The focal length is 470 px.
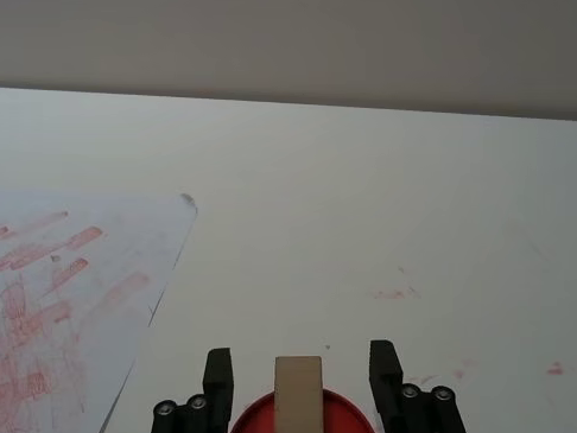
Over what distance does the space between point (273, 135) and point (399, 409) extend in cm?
25.8

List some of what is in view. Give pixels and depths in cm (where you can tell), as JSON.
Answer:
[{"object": "paper", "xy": [18, 314], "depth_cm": 25.7}, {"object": "stamp", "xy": [298, 414]}]

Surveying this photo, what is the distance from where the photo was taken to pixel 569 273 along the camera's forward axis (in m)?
0.253

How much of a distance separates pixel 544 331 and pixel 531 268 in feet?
0.135

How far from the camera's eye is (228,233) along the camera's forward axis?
0.971 ft

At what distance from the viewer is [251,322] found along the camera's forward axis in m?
0.245

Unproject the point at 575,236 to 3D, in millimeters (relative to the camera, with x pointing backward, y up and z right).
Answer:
(-271, -12, 168)

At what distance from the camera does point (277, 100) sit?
0.414 metres

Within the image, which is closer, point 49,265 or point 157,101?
point 49,265

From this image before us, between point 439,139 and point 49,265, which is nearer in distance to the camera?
point 49,265

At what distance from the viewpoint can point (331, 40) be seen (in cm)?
36.3

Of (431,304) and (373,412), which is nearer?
(373,412)

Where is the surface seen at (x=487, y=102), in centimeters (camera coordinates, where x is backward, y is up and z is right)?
(-36.6, 8.8, 15.4)

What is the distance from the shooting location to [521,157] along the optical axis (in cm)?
31.9

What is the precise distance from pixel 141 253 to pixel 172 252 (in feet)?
0.064

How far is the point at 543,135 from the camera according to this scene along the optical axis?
0.330 metres

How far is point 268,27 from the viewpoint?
0.369m

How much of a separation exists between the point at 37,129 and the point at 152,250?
0.638 feet
